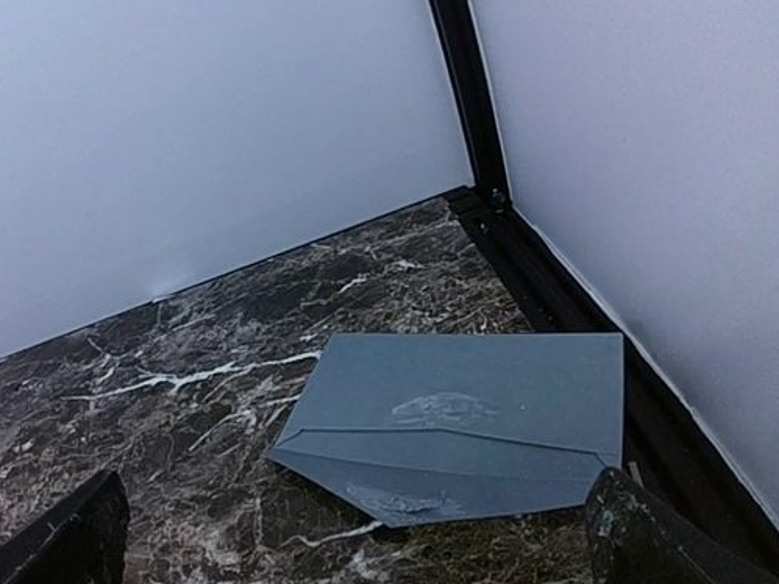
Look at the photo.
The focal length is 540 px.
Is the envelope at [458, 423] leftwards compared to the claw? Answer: No
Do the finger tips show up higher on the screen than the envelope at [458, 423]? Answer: No
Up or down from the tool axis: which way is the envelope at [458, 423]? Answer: down
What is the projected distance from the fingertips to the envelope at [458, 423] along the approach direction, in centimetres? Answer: 16.7
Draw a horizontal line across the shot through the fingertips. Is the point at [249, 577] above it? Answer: No
